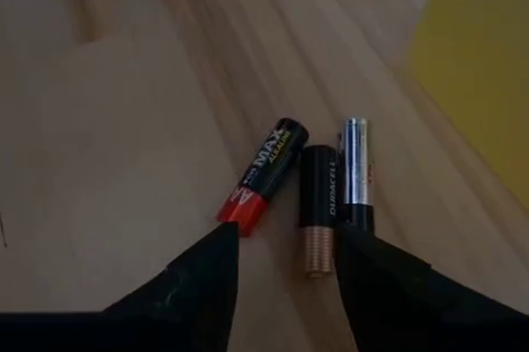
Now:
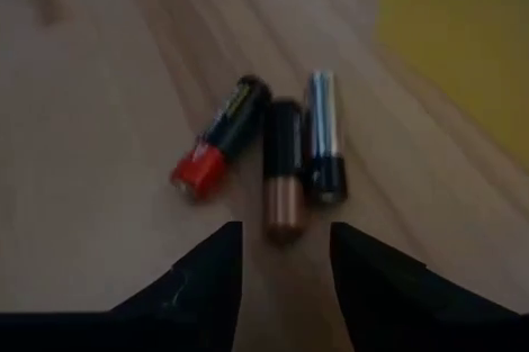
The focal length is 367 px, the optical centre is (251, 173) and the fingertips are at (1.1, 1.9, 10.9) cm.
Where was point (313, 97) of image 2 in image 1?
[347, 143]
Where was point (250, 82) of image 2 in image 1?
[289, 127]
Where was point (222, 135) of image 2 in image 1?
[263, 182]
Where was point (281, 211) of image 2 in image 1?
[316, 257]
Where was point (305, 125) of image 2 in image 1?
[339, 172]
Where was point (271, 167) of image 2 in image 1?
[307, 213]
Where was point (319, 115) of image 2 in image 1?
[352, 163]
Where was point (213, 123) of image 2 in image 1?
[255, 170]
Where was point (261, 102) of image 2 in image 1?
[299, 144]
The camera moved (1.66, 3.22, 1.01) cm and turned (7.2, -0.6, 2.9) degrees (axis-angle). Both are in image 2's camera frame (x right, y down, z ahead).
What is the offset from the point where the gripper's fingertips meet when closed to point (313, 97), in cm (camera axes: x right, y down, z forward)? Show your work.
In image 1: (347, 143)
Lens distortion: small
Corrected for the turn = (347, 143) rotated by (-7.2, 0.6, -2.9) degrees = (350, 184)
Disparity in y = 184 - 97 = 87 px
Pixels from centre = 184 - 173 = 11 px
Depth = (focal length * move down - pixels from centre * move ahead) / disparity = (367 * 3.22 - 11 * 1.01) / 87 = (1181.74 - 11.11) / 87 = 1170.63 / 87 = 13.5 cm
Right of the camera = (x - centre x) * depth / focal length = (313 - 251) * 13.5 / 367 = 2.3 cm
Down from the camera = (y - centre y) * depth / focal length = (97 - 173) * 13.5 / 367 = -2.8 cm
Offset = (right, down, depth) - fingertips = (2.3, -2.8, 13.5) - (1.1, 1.9, 10.9) = (1.2, -4.7, 2.6) cm
If I closed now, would that point be between the fingertips? no
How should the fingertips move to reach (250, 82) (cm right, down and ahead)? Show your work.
In image 1: (289, 127)
Lens distortion: small
Corrected for the turn = (289, 127) rotated by (-7.2, 0.6, -2.9) degrees = (291, 171)
Disparity in y = 171 - 82 = 89 px
Pixels from centre = 171 - 173 = -2 px
Depth = (focal length * move down - pixels from centre * move ahead) / disparity = (367 * 3.22 - (-2) * 1.01) / 89 = (1181.74 - (-2.02)) / 89 = 1183.76 / 89 = 13.3 cm
Right of the camera = (x - centre x) * depth / focal length = (250 - 251) * 13.3 / 367 = 0.0 cm
Down from the camera = (y - centre y) * depth / focal length = (82 - 173) * 13.3 / 367 = -3.3 cm
Offset = (right, down, depth) - fingertips = (0.0, -3.3, 13.3) - (1.1, 1.9, 10.9) = (-1.1, -5.2, 2.4) cm
If I closed now, would that point be between the fingertips? no
